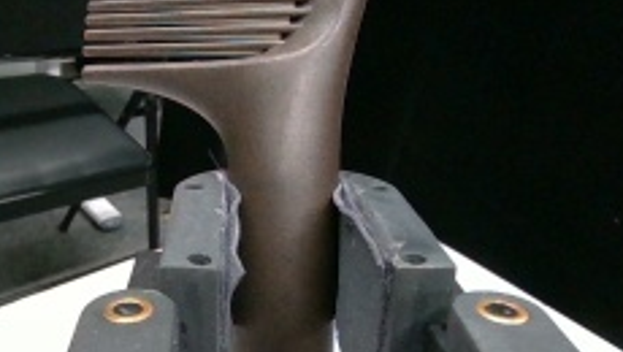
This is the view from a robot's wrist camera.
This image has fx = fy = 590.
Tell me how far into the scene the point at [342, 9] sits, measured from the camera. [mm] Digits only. 99
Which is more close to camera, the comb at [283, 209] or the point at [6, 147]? comb at [283, 209]
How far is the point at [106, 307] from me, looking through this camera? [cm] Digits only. 7.0
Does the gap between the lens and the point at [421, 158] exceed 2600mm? No.
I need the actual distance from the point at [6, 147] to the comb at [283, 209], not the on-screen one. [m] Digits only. 0.911
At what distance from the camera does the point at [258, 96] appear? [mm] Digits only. 96
